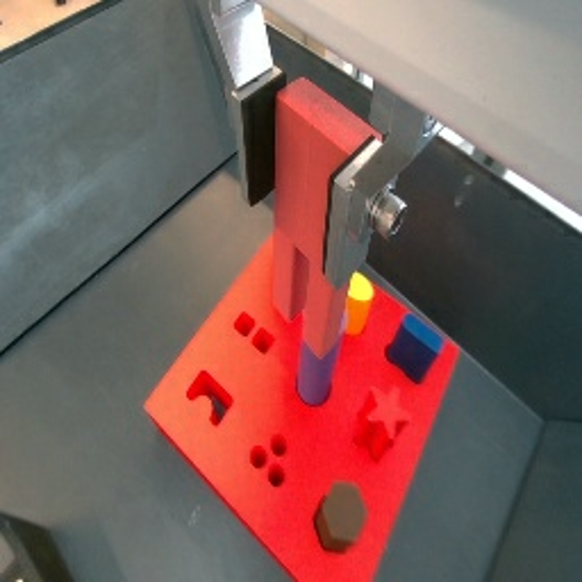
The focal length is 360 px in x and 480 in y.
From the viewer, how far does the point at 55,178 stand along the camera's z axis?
434 mm

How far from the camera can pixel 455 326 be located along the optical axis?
423 millimetres

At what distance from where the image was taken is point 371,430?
0.300 metres

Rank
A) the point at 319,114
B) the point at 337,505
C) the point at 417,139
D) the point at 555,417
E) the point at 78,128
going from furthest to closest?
the point at 78,128 → the point at 555,417 → the point at 337,505 → the point at 319,114 → the point at 417,139

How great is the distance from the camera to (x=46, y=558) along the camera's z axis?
11.85 inches

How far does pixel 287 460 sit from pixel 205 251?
249mm

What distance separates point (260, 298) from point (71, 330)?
23.5 cm

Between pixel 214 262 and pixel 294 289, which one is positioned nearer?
pixel 294 289

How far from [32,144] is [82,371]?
0.705ft

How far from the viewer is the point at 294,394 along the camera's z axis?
1.140 feet

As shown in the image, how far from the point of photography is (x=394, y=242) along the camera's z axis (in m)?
0.443

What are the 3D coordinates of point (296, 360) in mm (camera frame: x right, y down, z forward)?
(12, 53, 363)

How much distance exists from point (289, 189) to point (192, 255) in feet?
1.141

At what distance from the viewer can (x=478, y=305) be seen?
1.302 feet

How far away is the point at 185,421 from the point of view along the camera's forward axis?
13.12 inches

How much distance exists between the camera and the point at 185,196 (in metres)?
0.523

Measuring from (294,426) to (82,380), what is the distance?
9.78 inches

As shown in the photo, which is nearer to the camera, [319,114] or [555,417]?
[319,114]

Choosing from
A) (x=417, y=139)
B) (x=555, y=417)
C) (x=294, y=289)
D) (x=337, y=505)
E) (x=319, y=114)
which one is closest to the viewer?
(x=417, y=139)

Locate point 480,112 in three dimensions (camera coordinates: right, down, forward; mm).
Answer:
(36, -24, 64)

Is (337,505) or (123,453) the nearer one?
(337,505)

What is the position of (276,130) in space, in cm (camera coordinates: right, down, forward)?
(-0.3, -4.9, 14.4)

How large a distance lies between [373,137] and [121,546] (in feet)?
1.175
